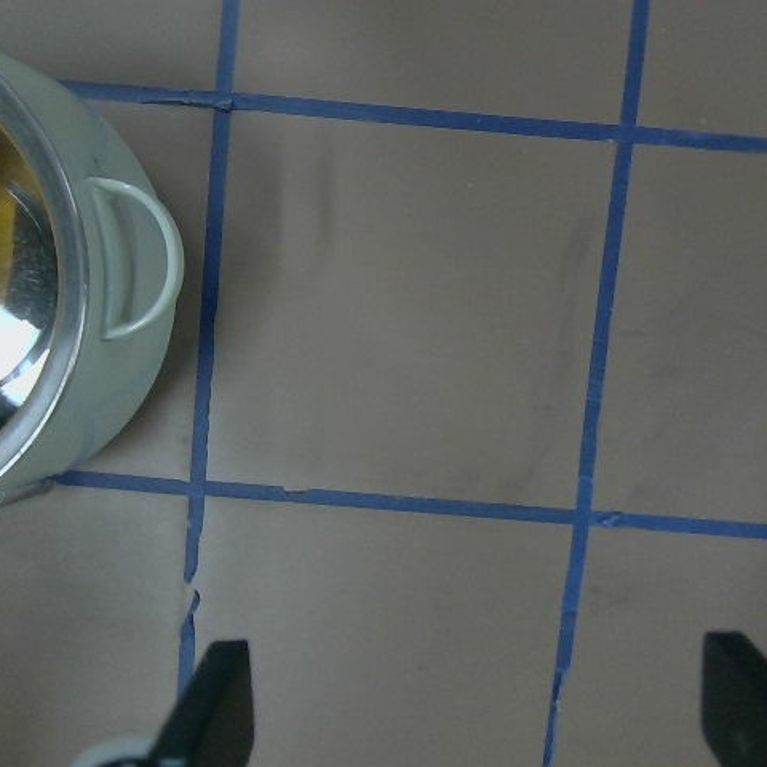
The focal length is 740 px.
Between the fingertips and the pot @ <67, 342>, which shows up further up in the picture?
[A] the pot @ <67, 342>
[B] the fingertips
[A]
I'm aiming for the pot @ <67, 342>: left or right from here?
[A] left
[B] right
[A]
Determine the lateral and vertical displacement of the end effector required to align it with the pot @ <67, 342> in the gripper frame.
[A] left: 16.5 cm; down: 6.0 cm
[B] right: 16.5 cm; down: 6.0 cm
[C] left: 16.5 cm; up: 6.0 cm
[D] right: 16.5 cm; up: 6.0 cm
[C]
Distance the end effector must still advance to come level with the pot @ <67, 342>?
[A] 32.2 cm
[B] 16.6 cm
[B]
